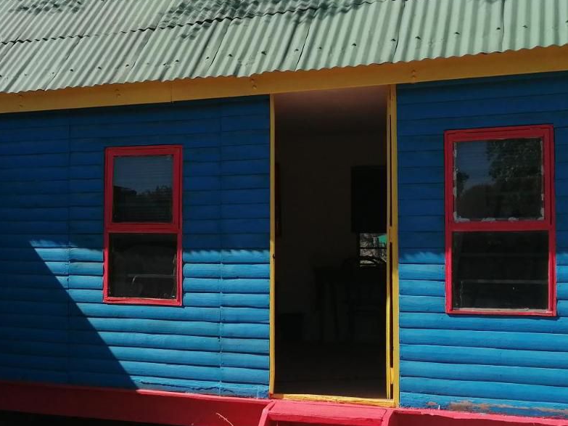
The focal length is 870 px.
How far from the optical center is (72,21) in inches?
304

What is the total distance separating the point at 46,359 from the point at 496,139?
381 cm

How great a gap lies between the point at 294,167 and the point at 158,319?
172 inches

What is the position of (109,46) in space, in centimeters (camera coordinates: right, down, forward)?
(-143, -137, 707)

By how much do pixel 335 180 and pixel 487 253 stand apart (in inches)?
186

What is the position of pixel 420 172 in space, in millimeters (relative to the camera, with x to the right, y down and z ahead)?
(909, -273, 6060)

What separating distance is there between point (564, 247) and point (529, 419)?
111cm

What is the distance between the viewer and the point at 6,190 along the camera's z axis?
23.2ft

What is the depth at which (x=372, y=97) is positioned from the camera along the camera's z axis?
7248 mm

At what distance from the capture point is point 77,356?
22.3 feet

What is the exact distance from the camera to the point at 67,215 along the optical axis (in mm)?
6891

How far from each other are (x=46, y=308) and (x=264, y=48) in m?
2.68

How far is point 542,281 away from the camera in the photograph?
578cm

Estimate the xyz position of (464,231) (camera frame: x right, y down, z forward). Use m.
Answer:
(1.18, 0.13, 5.95)

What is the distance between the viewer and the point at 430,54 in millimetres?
5886

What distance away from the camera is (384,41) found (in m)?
6.16

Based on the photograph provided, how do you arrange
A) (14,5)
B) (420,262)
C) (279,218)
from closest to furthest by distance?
(420,262) < (14,5) < (279,218)

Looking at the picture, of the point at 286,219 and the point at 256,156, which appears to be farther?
the point at 286,219

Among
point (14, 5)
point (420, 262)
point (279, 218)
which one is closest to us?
point (420, 262)

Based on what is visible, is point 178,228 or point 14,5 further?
point 14,5

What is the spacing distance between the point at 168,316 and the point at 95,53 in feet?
7.32

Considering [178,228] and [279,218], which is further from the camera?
[279,218]

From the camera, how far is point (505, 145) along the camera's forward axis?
19.4ft
